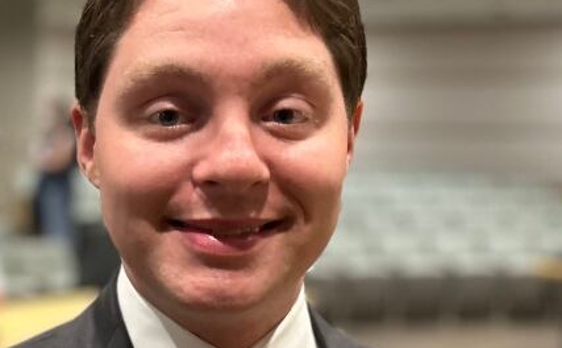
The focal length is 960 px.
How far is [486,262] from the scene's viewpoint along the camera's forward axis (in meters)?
9.03

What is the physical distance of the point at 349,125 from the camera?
1.10 metres

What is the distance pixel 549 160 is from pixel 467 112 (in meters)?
1.33

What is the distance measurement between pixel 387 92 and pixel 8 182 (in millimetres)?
5953

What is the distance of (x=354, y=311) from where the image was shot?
28.8 feet

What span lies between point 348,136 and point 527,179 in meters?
12.1

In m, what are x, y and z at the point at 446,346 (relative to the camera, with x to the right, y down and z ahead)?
(1.37, 1.42, 7.94)

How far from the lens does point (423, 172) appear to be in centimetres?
1367

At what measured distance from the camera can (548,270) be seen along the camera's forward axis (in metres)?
7.32

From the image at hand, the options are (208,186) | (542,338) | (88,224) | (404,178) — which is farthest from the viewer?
(404,178)

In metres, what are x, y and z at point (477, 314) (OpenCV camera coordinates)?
(1.87, 1.34, 9.15)

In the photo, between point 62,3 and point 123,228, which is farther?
point 62,3

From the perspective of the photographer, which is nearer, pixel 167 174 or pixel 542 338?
pixel 167 174

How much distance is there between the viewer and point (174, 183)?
95 cm

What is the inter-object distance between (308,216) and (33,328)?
339 centimetres

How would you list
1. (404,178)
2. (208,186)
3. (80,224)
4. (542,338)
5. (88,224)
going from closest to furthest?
(208,186) → (88,224) → (80,224) → (542,338) → (404,178)

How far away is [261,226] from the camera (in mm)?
980

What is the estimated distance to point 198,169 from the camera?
941 mm

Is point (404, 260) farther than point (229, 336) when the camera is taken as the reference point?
Yes

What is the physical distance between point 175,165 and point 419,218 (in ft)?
30.2

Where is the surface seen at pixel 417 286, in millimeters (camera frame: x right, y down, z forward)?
(1270, 1044, 8907)

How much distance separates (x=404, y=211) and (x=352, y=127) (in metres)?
9.08

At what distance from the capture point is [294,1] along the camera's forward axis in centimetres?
100
